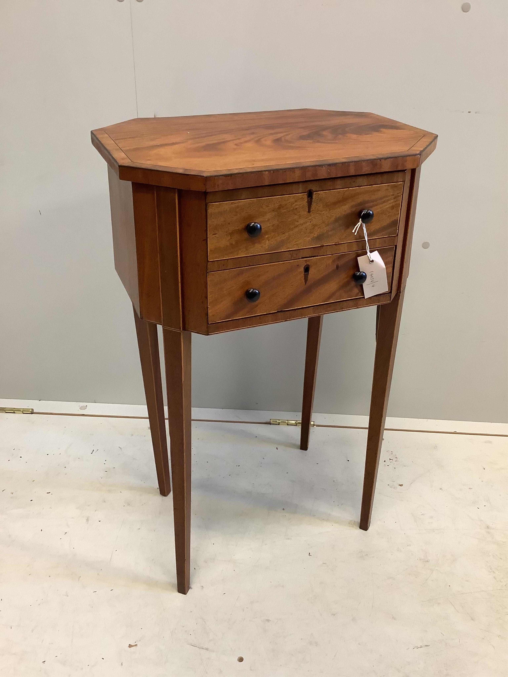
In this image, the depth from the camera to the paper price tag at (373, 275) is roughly 5 feet.
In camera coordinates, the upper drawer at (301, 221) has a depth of 4 feet.
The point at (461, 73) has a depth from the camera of 6 feet.
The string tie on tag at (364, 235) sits 5 feet from the camera.
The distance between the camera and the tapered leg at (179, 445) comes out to 5 feet.
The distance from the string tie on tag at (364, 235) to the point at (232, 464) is 2 feet.
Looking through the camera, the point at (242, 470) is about 6 feet away.
